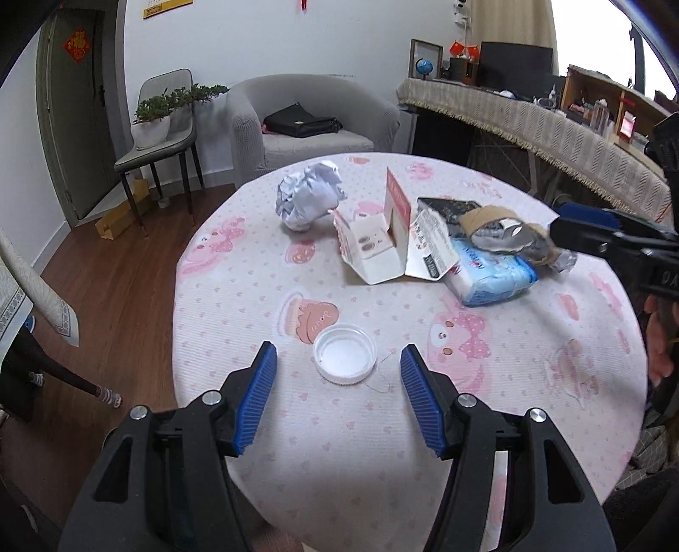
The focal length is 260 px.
Does the white plastic lid measure over 58 millimeters across? Return a boolean.
false
I'm trying to figure out the layout here. Is the white plastic lid on the left or the right of the blue packet in the photo?
left
Toward the white plastic lid: does the white carton at (385, 246) go closer to the camera or farther from the camera?
closer
Up or down in the image: which way must the white carton at (385, 246) move to reach the white plastic lid?
down
What is the camera-frame offset (left/right, up/down, forward/back) of the blue packet at (482, 278) relative to the white carton at (385, 246)? In mm, please.
56 to the right; 25 down; 46 back
